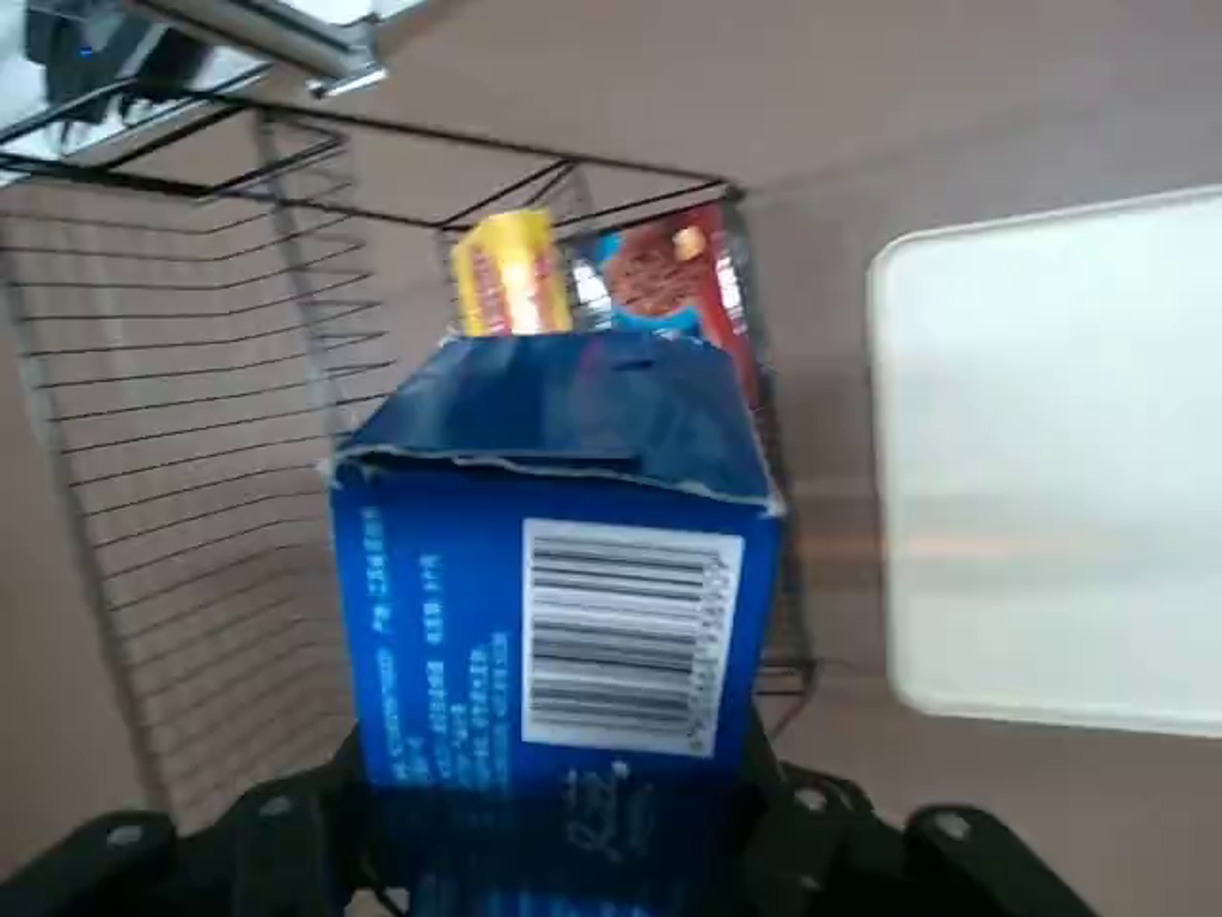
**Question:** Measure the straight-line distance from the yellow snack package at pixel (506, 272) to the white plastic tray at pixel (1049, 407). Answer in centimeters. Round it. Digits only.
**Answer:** 40

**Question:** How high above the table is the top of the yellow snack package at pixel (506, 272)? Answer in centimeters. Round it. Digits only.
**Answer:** 22

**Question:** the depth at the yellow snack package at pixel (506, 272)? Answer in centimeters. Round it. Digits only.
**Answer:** 43

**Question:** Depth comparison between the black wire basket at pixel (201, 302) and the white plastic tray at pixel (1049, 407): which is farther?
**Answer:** black wire basket

